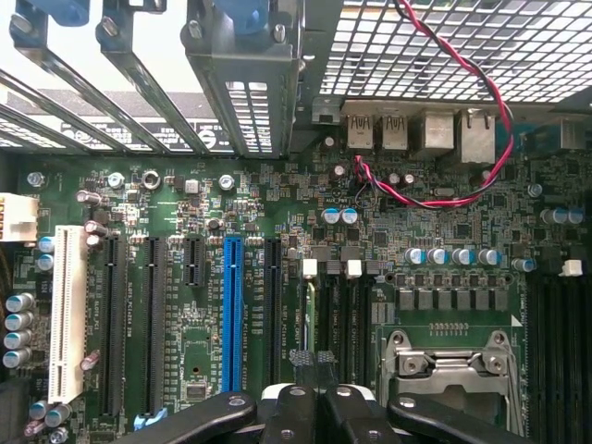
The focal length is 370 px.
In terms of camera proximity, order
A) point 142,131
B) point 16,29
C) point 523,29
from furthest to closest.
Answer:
point 142,131 → point 523,29 → point 16,29

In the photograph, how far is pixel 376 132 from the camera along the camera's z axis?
19.0 centimetres

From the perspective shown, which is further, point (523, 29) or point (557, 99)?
point (557, 99)

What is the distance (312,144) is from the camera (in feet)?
0.65

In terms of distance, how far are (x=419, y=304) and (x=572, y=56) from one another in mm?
125

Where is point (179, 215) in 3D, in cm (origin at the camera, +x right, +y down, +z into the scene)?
(-6.2, -0.6, 19.4)

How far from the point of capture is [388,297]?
19.7 centimetres

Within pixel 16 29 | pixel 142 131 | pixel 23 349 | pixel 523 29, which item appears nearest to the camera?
pixel 16 29

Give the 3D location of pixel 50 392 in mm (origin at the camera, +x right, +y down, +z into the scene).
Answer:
(-118, 80, 173)

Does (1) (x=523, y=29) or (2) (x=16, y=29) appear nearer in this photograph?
(2) (x=16, y=29)

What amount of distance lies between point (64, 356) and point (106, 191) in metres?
0.09

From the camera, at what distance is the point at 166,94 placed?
11.8cm

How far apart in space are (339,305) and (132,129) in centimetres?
13.0

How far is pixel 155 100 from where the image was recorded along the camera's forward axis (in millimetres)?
119

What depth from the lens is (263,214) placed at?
0.645 feet

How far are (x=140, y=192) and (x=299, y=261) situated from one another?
0.09 metres

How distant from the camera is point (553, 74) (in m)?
0.14

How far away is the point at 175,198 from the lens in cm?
19.5

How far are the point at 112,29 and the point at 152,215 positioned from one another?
119 millimetres

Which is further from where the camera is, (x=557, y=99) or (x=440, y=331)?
(x=440, y=331)

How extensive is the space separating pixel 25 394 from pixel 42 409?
1.1 centimetres

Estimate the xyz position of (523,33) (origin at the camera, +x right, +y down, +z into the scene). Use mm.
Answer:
(71, -60, 112)

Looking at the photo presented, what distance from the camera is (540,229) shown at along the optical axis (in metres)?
0.20
